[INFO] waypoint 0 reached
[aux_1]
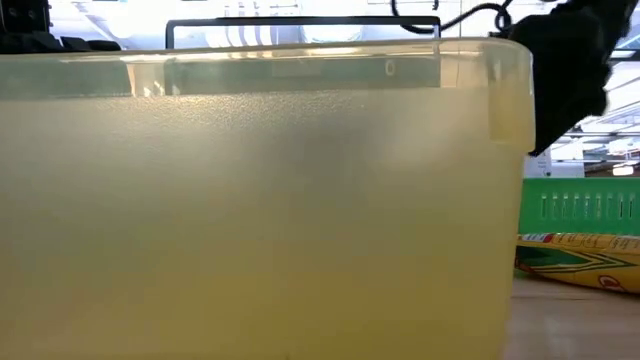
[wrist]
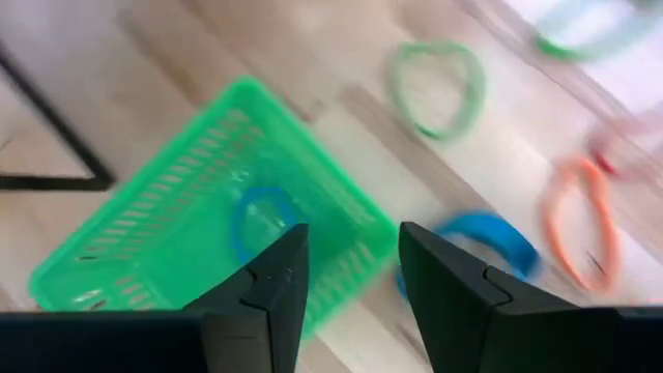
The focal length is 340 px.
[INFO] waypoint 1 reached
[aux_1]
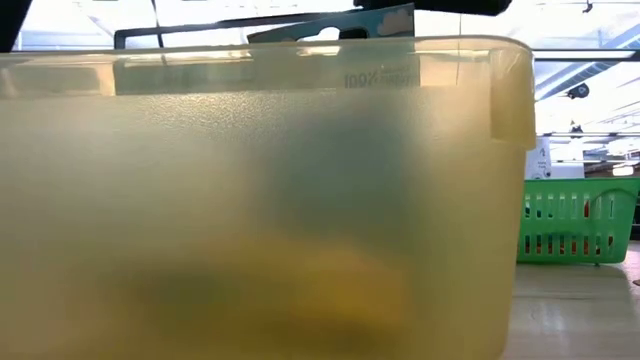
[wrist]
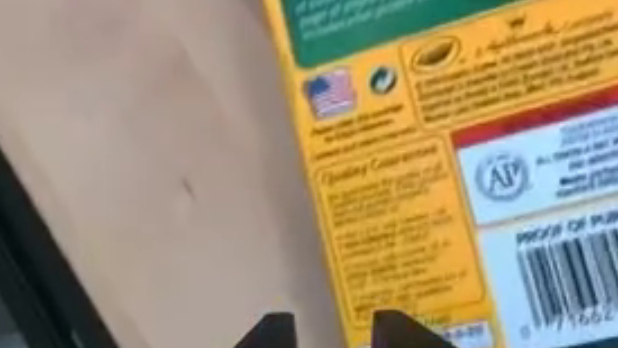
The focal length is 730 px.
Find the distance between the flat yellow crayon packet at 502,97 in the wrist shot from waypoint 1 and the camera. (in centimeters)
Maybe 14.7 cm.
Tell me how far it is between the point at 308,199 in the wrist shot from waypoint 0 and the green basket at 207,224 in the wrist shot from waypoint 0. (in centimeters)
Somewhere around 6.7 cm.
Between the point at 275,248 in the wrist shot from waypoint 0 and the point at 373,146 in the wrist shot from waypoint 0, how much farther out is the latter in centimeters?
Estimated 12.9 cm.
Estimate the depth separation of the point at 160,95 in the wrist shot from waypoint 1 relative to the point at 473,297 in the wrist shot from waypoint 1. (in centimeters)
Estimated 3.2 cm.
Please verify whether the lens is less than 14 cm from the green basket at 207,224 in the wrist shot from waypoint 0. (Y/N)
N
